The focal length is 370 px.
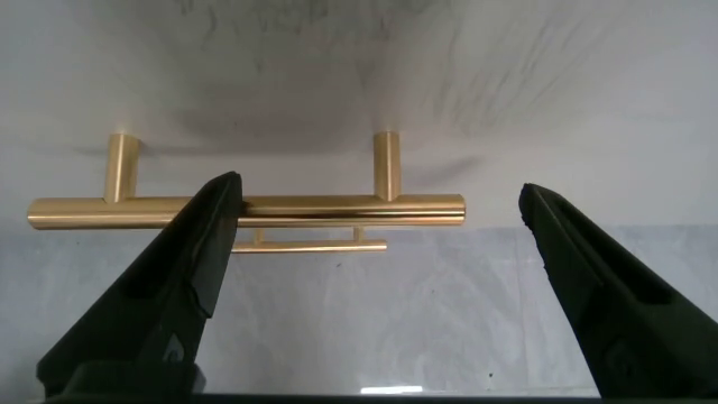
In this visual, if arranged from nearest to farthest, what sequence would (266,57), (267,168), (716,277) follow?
1. (266,57)
2. (267,168)
3. (716,277)

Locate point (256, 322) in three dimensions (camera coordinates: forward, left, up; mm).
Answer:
(562, 154, -186)

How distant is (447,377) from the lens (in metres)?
0.565

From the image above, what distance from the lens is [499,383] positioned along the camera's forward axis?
562 millimetres

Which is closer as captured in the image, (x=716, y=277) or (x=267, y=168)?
(x=267, y=168)

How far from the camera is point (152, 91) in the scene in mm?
151

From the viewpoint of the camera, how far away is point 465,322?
0.568 m

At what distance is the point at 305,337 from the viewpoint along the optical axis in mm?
562

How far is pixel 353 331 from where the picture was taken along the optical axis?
565 mm

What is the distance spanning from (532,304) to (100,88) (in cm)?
60.6

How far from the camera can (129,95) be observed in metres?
0.154

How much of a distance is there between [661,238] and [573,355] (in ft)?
0.726

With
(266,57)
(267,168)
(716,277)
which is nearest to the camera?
(266,57)

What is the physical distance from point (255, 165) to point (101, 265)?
0.400 meters

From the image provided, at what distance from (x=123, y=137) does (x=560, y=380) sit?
0.656 meters

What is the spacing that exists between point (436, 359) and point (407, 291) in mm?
121

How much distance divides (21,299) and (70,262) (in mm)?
78

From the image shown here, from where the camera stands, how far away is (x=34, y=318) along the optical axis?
486 millimetres

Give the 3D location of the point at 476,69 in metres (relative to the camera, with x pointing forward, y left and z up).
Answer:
(0.154, -0.050, 0.056)

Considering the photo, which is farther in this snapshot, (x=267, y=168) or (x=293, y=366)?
(x=293, y=366)

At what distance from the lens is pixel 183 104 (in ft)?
0.530

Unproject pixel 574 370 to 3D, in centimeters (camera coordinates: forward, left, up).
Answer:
(56.9, -34.0, -26.5)

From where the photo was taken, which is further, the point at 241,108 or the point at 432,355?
the point at 432,355
